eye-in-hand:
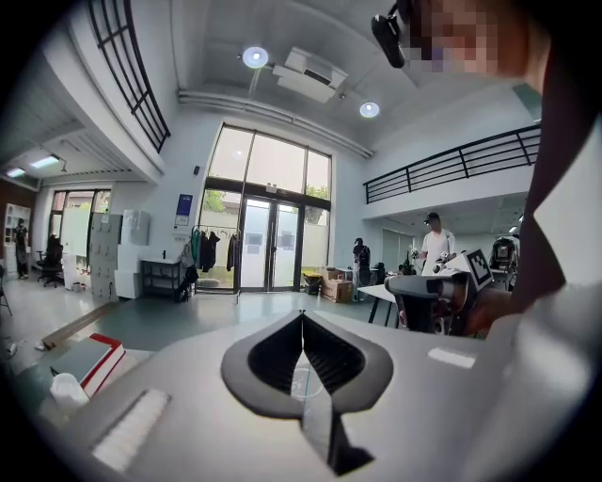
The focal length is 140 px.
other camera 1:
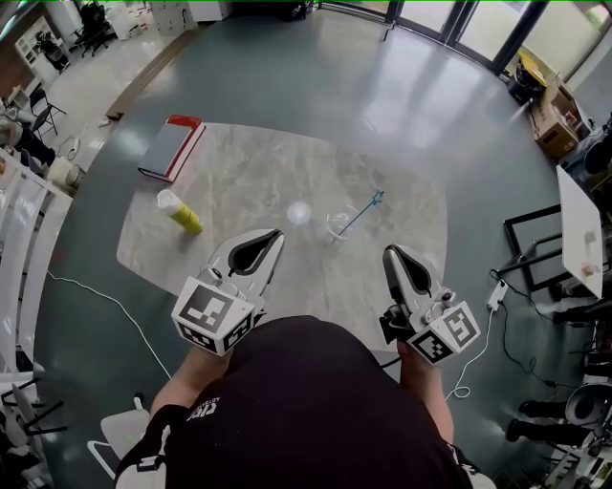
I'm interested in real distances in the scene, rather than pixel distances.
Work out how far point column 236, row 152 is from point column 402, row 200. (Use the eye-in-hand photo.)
4.54 meters
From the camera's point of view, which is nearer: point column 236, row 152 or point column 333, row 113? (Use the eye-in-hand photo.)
point column 236, row 152
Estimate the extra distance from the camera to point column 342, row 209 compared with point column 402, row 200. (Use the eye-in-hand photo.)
0.91 meters
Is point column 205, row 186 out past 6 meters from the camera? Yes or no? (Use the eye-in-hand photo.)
no
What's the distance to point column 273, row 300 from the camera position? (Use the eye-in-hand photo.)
2.96 meters
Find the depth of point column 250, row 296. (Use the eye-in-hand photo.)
3.09 meters
